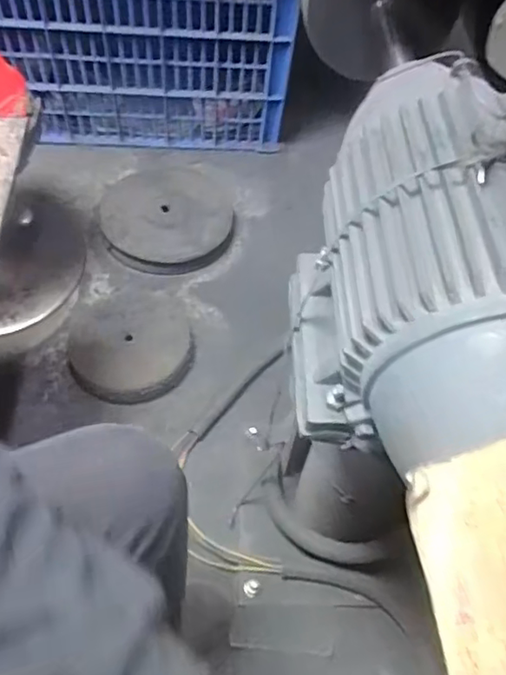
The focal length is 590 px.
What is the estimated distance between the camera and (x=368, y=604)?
0.893 m

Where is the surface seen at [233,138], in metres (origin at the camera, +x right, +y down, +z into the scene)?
(-0.051, -0.510, 1.497)

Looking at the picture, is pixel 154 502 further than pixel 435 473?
Yes

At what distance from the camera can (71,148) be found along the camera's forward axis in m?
1.477

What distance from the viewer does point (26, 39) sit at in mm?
1250

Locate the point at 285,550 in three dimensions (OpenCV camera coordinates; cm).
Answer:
(5.0, 32.5, 90.1)

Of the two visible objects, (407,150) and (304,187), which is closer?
(407,150)

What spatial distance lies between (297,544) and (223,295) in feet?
1.767

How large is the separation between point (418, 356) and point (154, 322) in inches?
31.42

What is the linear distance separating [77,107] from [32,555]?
1.322 meters

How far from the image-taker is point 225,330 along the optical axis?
1167mm

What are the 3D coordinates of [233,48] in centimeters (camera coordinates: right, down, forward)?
(-4.3, -65.7, 132.4)

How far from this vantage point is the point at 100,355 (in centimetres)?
104.8

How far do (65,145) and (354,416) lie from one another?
1.300 meters

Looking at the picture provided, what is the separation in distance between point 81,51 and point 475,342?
1.230 m

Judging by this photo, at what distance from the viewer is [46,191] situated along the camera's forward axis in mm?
1369

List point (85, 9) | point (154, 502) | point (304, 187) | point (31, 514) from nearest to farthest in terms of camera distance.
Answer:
point (31, 514) → point (154, 502) → point (85, 9) → point (304, 187)

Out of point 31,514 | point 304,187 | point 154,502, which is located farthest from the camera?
point 304,187

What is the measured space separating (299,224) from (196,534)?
73.9cm

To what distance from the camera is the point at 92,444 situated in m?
0.496

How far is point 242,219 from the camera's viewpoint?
53.85 inches

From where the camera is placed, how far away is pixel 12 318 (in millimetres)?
1130

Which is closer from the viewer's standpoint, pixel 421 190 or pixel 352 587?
pixel 421 190
